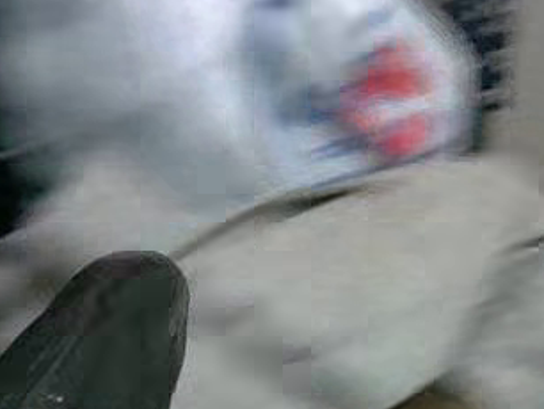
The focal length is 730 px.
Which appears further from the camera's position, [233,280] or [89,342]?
[233,280]

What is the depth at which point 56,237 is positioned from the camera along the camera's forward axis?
25.3 cm

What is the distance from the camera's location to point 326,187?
1.070 ft

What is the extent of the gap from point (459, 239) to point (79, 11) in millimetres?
172

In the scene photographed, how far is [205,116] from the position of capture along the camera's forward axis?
297 millimetres

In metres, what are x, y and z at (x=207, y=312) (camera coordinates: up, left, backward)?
(-0.033, 0.020, -0.223)

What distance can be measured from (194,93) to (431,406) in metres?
0.151

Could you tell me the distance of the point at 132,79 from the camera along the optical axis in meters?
0.283

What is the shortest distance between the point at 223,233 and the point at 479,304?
0.104m

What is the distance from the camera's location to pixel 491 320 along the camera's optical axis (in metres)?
0.284

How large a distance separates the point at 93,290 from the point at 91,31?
0.219 metres

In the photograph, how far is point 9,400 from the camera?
0.066 meters

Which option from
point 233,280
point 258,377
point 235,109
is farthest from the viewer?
point 235,109

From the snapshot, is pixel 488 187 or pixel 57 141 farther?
pixel 488 187

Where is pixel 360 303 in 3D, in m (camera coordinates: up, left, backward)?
(-0.035, -0.030, -0.249)

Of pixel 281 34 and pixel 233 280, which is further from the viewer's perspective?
pixel 281 34

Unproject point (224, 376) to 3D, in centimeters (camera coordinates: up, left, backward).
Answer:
(-4.7, 1.3, -19.7)

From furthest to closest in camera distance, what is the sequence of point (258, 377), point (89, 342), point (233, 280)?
point (233, 280), point (258, 377), point (89, 342)

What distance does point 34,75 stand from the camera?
28.0cm

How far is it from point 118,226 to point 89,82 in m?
0.054

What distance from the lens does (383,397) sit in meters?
0.225

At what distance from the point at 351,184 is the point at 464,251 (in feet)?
0.219

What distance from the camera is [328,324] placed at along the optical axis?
0.769 feet
